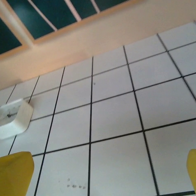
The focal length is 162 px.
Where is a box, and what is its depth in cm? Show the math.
Position in the image: (11, 118)
Edge pixels: (0, 139), (24, 100)
Size in the image = sqrt((24 - 0)^2 + (139 - 100)^2) = 46 px
Physical size: about 11.0 cm
Distance from the camera = focal length * physical size / size in the image = 162 * 11.0 / 46 = 38.7 cm
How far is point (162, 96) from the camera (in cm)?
31.0
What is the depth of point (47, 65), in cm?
52.6
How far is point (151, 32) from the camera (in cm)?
45.8
